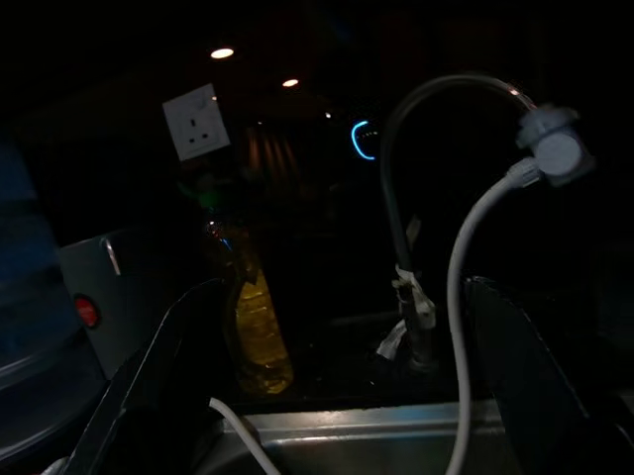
I want to know how far the spot at pixel x=52, y=242 is from the camera.
Answer: About 23.3in.
Distance from camera: which is greater, the spot at pixel x=115, y=256 or the spot at pixel x=219, y=249?
Answer: The spot at pixel x=219, y=249.
From where this photo was taken, how far away is the spot at pixel x=377, y=362?
Answer: About 19.1in.
